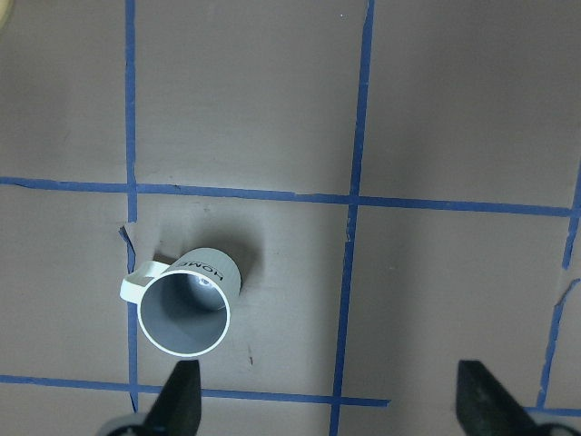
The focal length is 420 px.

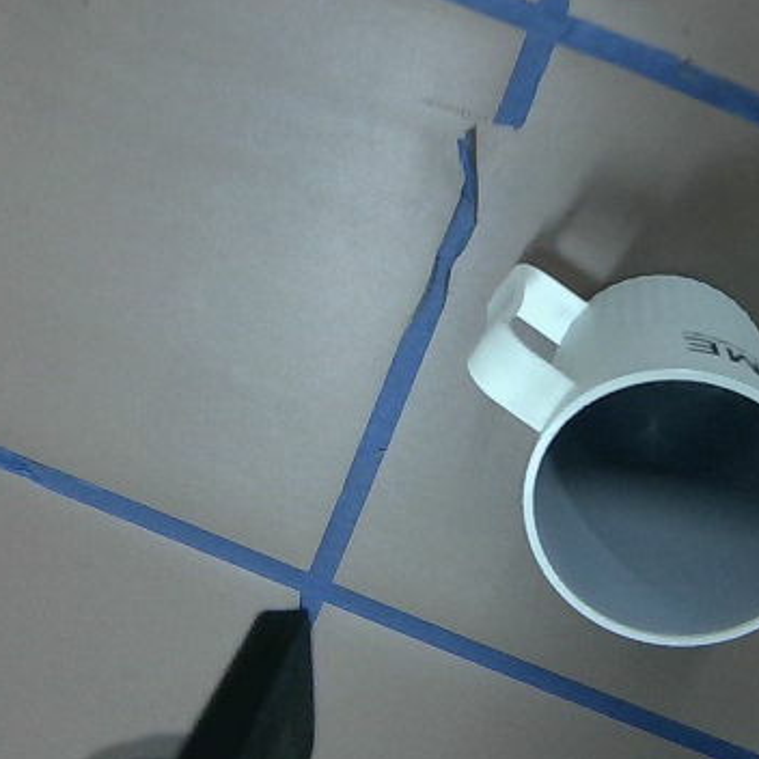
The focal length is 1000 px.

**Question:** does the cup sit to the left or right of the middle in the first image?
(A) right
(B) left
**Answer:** B

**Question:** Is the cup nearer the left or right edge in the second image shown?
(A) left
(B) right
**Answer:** B

